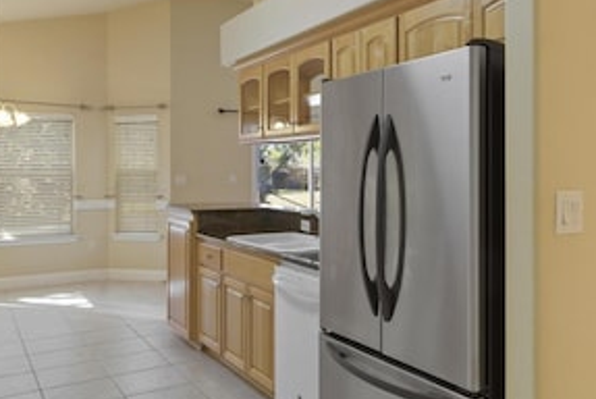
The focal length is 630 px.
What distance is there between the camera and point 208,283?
4434 millimetres

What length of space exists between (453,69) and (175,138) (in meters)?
5.52

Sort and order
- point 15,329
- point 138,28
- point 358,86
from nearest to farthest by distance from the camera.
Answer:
point 358,86 < point 15,329 < point 138,28

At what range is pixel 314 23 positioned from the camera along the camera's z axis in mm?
3455

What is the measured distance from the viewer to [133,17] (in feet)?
24.1

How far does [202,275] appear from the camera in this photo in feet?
15.0

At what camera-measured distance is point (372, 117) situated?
7.60 ft

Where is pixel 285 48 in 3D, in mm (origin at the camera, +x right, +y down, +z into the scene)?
(-73, -962, 3955)

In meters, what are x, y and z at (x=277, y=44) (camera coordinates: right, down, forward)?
(-0.13, -0.99, 3.95)

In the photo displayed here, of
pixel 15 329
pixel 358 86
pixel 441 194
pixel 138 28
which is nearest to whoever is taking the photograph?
pixel 441 194

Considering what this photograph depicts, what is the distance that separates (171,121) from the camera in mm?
7090

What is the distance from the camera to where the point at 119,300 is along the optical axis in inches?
259

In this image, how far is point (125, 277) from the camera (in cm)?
760

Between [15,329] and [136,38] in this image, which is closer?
[15,329]

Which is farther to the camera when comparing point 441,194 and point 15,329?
point 15,329

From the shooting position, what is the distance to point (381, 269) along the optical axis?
2.28 meters

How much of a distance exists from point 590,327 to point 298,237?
107 inches

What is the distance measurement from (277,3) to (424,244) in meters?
2.34

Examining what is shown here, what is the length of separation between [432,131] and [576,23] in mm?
538

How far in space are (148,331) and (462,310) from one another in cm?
390

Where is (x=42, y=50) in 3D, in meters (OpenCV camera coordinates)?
(-2.84, -1.68, 7.16)

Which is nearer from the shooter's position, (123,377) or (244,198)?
(123,377)

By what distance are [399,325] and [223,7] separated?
586cm
